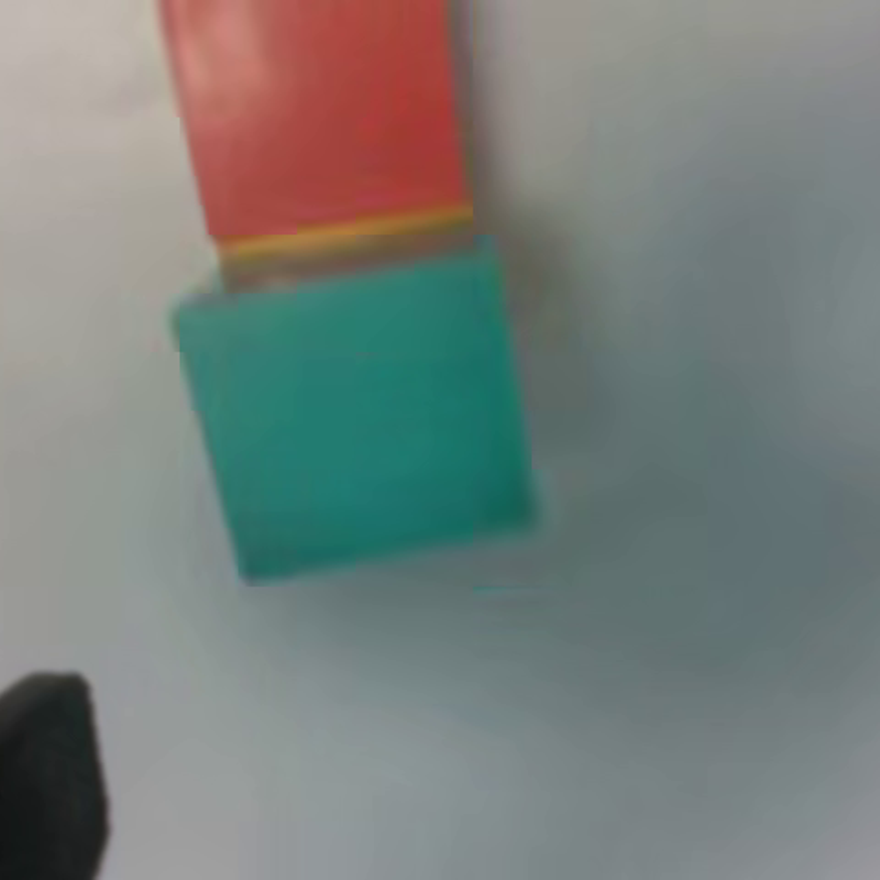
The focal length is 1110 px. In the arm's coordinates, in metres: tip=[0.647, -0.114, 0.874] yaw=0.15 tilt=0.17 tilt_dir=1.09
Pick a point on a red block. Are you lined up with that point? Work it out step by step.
Red block: at (316, 101)
Where the gripper would land: (416, 453)
Offset right in the picture ≈ -0.018 m
Offset up in the picture ≈ 0.065 m
Picture right, in the arm's axes = (cos(yaw), sin(yaw)) = (cos(0.15), sin(0.15)) = (0.989, 0.149)
Picture up, in the arm's axes = (-sin(yaw), cos(yaw)) = (-0.149, 0.989)
Move = offset right × picture right + offset up × picture up = -0.018 × (0.989, 0.149) + 0.065 × (-0.149, 0.989) = (-0.027, 0.062) m
New position = tip + move = (0.647, -0.114) + (-0.027, 0.062) = (0.620, -0.052) m
Distance to move = √((-0.027)² + 0.062²) = 0.068 m
Lined up (within 0.02 m)? 0.068 ≥ 0.02, so no
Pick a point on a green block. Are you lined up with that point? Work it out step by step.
Green block: at (356, 402)
Where the gripper would land: (416, 453)
Offset right in the picture ≈ -0.014 m
Offset up in the picture ≈ 0.027 m
Picture right, in the arm's axes = (cos(yaw), sin(yaw)) = (cos(0.15), sin(0.15)) = (0.989, 0.149)
Picture up, in the arm's axes = (-sin(yaw), cos(yaw)) = (-0.149, 0.989)
Move = offset right × picture right + offset up × picture up = -0.014 × (0.989, 0.149) + 0.027 × (-0.149, 0.989) = (-0.018, 0.025) m
New position = tip + move = (0.647, -0.114) + (-0.018, 0.025) = (0.629, -0.089) m
Distance to move = √((-0.018)² + 0.025²) = 0.031 m
Lined up (within 0.02 m)? 0.031 ≥ 0.02, so no
